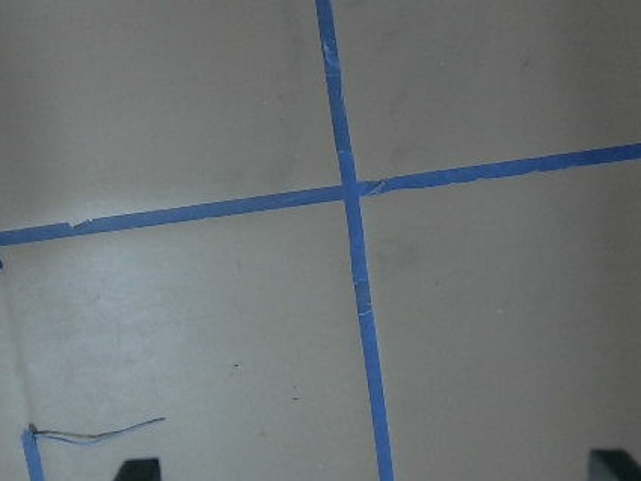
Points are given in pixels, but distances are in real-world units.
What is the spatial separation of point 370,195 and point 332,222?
31 mm

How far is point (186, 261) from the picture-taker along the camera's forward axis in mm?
476

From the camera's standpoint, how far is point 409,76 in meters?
0.454

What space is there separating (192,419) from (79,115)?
22.2 centimetres

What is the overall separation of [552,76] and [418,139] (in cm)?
9.5

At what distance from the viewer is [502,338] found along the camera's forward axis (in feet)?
1.585

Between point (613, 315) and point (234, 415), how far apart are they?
26.9cm

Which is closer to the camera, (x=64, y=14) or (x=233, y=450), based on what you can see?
(x=64, y=14)

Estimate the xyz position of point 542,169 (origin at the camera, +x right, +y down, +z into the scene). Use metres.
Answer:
(0.147, -0.047, 0.463)

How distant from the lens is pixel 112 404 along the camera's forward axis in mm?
493

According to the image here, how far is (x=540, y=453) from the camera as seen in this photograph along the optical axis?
49.7cm

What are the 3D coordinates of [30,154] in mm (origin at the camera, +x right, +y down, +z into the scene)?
(-192, -57, 464)

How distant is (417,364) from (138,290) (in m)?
0.198

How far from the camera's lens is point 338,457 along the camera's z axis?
0.499 metres

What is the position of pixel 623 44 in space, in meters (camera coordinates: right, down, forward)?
(0.196, -0.127, 0.449)

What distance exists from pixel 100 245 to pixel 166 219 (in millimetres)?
49

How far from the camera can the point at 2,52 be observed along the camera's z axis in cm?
45.3

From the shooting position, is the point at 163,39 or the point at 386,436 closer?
the point at 163,39

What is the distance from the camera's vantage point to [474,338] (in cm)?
48.3

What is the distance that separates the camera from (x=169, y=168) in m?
0.465
